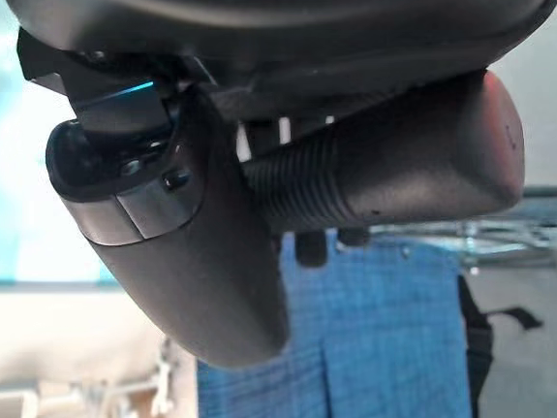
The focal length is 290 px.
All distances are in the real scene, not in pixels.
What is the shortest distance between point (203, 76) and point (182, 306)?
0.05 m

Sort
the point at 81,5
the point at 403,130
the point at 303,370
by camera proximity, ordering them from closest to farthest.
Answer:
the point at 81,5, the point at 403,130, the point at 303,370

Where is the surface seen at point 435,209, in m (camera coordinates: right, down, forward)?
(0.034, 0.000, 0.065)

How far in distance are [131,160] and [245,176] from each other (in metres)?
0.03

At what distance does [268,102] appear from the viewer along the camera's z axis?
0.08 meters

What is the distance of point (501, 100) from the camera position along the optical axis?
6.3 centimetres

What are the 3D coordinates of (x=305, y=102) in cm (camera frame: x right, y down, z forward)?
(0.7, -2.7, 7.5)

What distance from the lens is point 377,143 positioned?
6.4 centimetres

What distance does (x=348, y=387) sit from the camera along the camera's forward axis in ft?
0.70

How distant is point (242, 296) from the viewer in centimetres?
6.7

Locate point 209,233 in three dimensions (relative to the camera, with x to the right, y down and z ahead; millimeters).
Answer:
(-14, 5, 57)

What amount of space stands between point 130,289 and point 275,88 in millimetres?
54

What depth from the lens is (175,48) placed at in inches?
1.92

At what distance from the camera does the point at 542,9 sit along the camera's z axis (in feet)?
0.17

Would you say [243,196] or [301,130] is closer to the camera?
[243,196]

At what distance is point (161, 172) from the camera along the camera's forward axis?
0.164 feet

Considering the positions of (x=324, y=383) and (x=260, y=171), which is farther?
(x=324, y=383)

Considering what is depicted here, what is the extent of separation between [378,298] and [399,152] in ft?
0.77

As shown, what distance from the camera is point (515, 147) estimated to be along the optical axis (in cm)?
6.3

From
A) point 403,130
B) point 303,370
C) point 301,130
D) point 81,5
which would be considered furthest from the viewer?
point 303,370

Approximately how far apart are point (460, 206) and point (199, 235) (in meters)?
0.06

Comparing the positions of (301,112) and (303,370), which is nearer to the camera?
(301,112)

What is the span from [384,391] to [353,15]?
10.92 inches
